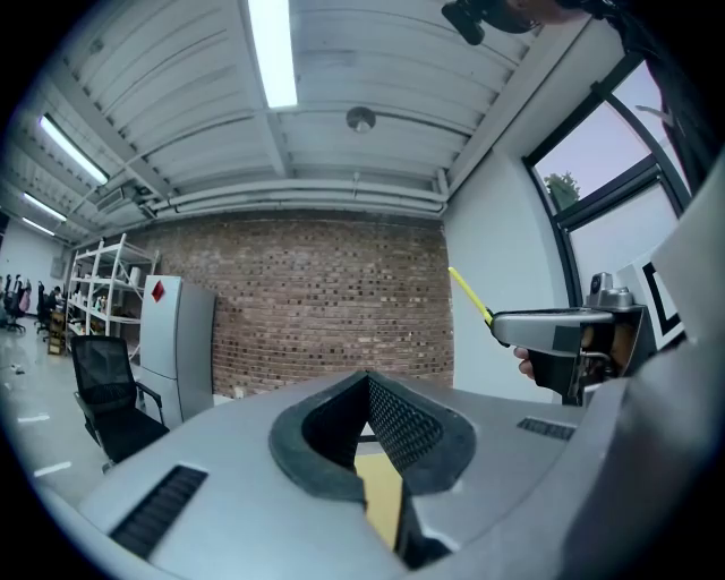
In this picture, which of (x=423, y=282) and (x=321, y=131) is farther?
(x=423, y=282)

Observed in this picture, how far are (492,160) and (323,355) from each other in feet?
7.641

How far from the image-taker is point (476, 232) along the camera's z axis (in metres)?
1.391

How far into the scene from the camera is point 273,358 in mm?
1449

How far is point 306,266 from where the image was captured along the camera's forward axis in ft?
5.444

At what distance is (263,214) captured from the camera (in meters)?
1.710

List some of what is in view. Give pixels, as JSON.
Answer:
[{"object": "knife", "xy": [469, 297]}]

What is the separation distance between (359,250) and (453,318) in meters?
1.258

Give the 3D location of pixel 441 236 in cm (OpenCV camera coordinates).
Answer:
(93.2, -62.6, 192.6)

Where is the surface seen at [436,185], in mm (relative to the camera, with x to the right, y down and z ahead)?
(812, -1154, 1670)

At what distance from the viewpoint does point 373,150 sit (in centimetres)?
138.1

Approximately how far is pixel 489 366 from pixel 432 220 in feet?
5.591

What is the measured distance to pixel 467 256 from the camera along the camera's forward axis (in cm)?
153.4

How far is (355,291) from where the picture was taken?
167.5cm

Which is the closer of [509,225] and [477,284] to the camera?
[509,225]

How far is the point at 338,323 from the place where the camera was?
159.5cm

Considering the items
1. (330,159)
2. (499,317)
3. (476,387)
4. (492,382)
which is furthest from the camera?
(330,159)

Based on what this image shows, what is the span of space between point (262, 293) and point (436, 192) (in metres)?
2.146
